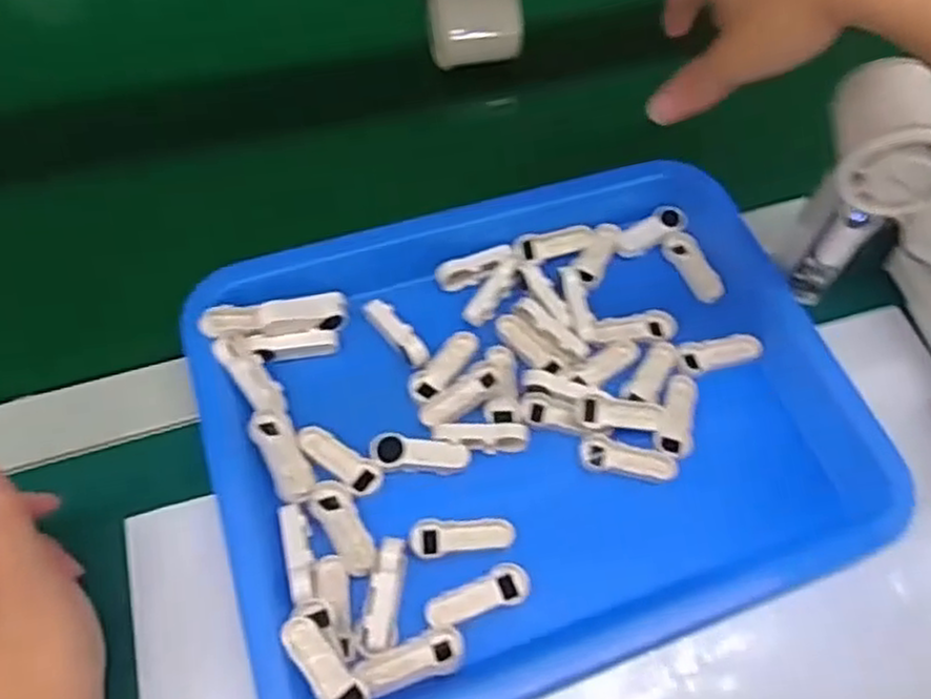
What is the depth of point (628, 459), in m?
0.413
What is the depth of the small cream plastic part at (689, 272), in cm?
48.5
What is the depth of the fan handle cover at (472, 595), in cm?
37.4
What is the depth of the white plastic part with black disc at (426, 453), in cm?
40.4
